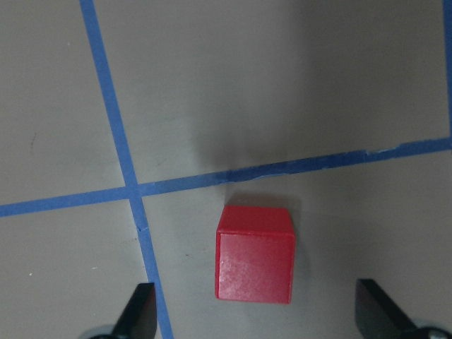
Laterally, the red block at column 255, row 256 lies away from the gripper tips by 4 mm right.
To be level with the red block at column 255, row 256, the gripper must still advance 43 mm.
